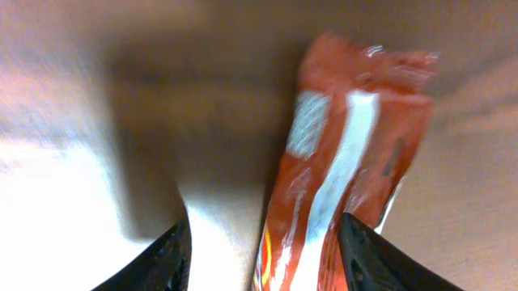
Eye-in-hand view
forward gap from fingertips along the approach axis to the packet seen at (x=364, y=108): 1in
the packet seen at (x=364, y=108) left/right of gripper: right
